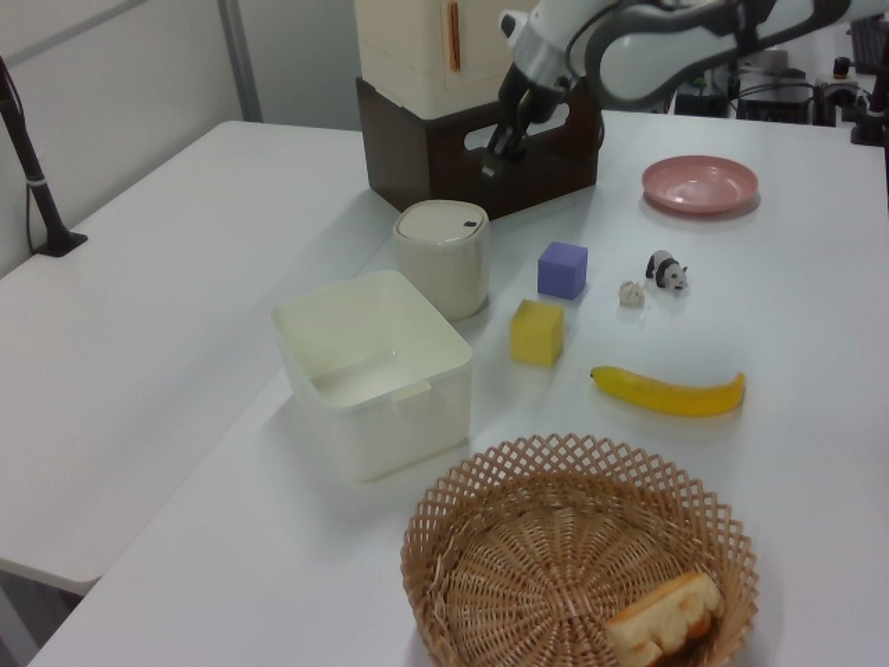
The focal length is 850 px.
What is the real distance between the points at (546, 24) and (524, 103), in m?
0.099
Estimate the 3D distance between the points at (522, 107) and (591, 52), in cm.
15.2
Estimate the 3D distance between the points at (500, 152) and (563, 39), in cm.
15.6
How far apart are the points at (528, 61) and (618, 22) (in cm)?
15.1
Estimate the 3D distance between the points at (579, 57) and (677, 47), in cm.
15.4
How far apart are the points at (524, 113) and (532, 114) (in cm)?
1.0
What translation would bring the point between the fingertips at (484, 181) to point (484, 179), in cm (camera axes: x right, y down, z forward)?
-0.1, 0.1, -1.7
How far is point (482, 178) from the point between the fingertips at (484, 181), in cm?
1.8
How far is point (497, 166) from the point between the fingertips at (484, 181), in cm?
6.9
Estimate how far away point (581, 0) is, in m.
0.928
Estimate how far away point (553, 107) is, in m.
1.044
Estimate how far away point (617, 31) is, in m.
0.864
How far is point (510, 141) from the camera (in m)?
1.068
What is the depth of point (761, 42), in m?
0.835
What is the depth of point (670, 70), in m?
0.864
